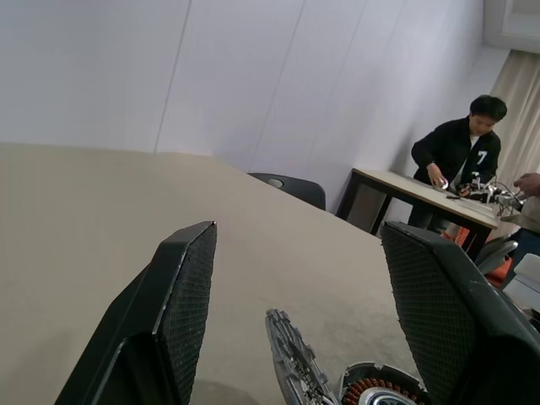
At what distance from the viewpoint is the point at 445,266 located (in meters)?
0.071

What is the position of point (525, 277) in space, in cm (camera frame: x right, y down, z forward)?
(13.7, 3.8, 17.5)

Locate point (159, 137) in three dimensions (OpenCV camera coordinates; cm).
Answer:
(-25.5, -15.9, 76.6)

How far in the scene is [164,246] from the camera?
0.261 ft

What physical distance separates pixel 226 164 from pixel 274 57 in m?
0.321

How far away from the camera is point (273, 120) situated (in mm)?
1003

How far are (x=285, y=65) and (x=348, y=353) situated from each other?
834 mm

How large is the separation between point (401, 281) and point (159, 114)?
74.4 cm

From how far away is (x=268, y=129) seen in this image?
1.005 meters

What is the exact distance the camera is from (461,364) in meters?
0.063

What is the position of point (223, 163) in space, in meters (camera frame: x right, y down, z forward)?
(-0.129, -0.118, 0.932)

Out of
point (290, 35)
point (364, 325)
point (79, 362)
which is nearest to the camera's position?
point (79, 362)

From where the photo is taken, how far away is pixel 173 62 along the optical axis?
71.1 cm

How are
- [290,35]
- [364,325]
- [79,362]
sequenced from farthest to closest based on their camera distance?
[290,35]
[364,325]
[79,362]

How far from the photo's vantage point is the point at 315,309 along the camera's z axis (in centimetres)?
35.8

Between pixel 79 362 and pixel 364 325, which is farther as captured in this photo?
pixel 364 325

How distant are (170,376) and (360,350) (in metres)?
0.289

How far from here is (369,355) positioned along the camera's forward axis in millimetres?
310

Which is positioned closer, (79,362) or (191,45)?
(79,362)

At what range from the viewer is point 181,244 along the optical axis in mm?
79

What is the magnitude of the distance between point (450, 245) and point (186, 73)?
2.530 ft

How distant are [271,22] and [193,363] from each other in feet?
3.043
